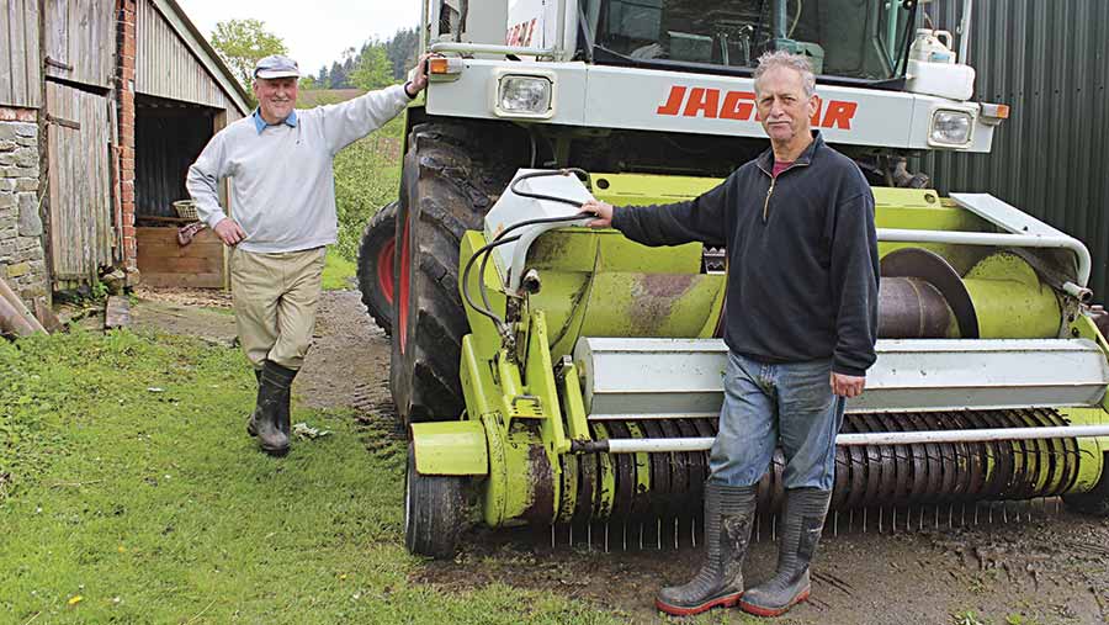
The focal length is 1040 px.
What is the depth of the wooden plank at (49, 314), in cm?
765.6
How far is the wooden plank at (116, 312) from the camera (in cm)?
843.8
